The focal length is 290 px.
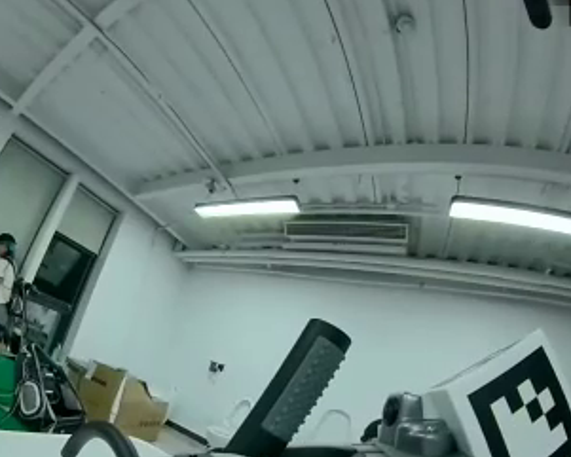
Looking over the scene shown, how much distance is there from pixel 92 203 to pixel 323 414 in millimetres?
3893

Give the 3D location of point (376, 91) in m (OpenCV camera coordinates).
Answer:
(0.662, -0.963, 2.117)

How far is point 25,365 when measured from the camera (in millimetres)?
799

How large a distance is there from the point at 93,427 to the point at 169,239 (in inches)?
169.01

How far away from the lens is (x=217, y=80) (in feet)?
7.311

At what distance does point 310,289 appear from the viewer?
149.29 inches

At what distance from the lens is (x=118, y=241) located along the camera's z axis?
3352mm

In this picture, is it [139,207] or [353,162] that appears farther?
[139,207]

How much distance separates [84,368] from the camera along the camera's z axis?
214.5 cm

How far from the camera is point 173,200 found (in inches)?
145.01

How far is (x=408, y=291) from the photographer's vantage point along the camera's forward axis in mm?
3463

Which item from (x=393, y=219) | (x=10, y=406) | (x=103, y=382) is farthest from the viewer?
(x=393, y=219)

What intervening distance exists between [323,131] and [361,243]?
1296mm

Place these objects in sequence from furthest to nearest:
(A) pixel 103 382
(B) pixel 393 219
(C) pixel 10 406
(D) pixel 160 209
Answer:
(D) pixel 160 209 > (B) pixel 393 219 > (A) pixel 103 382 > (C) pixel 10 406

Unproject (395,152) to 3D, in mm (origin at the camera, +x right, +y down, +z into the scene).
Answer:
(867, -607, 2402)

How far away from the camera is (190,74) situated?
7.174ft

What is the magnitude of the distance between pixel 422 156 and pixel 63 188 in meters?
3.596

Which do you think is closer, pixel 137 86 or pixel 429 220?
pixel 137 86

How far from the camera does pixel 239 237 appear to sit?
422.0cm

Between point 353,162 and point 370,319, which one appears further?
point 370,319

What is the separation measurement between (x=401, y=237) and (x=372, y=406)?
1.798m

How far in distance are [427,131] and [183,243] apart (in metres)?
3.557

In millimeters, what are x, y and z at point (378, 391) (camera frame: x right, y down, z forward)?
(1126, 1697, 2909)
